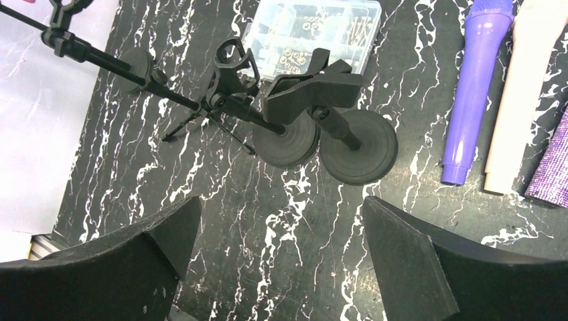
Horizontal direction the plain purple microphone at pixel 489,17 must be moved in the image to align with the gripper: left.
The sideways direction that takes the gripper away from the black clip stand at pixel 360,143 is left.
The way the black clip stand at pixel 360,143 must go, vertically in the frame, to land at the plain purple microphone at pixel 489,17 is up.
